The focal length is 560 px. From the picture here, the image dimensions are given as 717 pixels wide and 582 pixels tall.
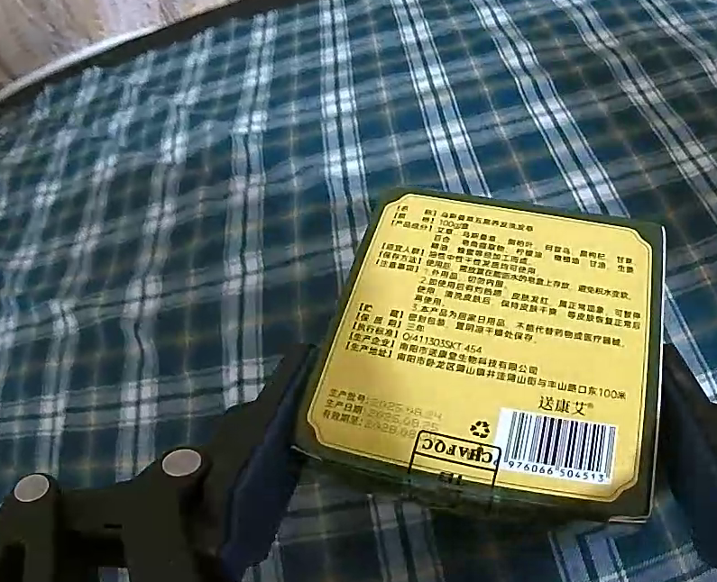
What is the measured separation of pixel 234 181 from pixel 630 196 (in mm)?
141

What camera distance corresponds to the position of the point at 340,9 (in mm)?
264

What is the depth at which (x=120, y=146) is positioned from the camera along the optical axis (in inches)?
9.51

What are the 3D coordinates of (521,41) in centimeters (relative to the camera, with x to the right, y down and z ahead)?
(6.7, -10.6, 21.2)

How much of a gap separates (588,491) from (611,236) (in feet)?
0.163

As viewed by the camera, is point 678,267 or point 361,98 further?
point 361,98

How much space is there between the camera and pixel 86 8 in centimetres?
30.0

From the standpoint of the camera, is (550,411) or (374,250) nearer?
(550,411)

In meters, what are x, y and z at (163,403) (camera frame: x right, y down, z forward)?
(-0.059, 0.035, 0.159)

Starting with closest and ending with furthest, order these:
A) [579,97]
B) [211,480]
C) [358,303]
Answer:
[211,480] < [358,303] < [579,97]

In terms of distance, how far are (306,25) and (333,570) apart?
24.6 cm

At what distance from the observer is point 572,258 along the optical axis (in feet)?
0.325

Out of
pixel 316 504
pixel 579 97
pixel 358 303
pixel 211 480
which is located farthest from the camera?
pixel 579 97

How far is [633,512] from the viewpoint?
0.075m

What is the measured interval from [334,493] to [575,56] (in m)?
0.186

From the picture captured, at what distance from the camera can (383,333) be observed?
0.100 metres

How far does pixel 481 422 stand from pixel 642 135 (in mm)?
134

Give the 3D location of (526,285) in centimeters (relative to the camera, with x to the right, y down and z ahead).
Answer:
(3.1, -0.1, 9.9)

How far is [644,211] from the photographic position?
151mm

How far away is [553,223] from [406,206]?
30 millimetres

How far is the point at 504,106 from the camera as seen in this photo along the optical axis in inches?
7.55

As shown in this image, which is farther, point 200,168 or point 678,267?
point 200,168

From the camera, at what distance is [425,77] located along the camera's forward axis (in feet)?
0.698
